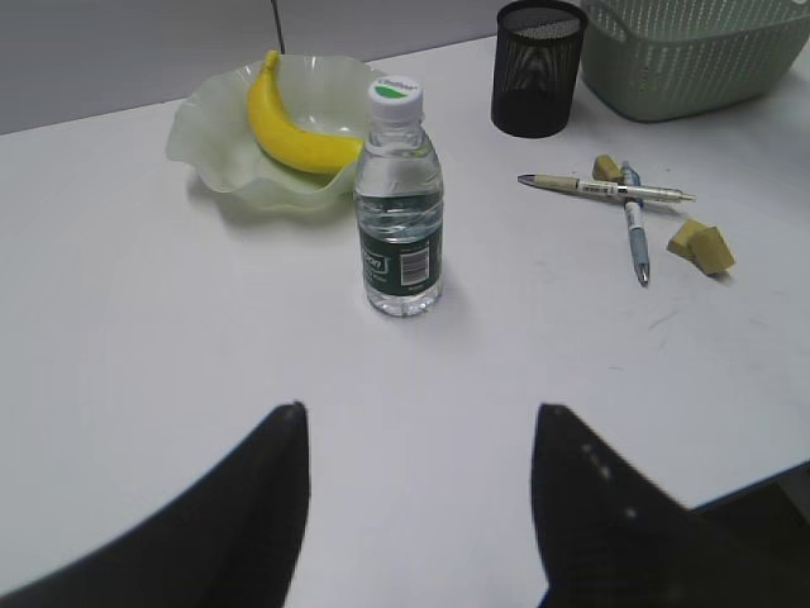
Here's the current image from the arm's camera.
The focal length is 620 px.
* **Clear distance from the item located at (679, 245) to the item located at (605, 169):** 67 millimetres
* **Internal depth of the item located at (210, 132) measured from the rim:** 52 millimetres
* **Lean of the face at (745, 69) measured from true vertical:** 11°
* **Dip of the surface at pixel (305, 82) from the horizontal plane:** 61°
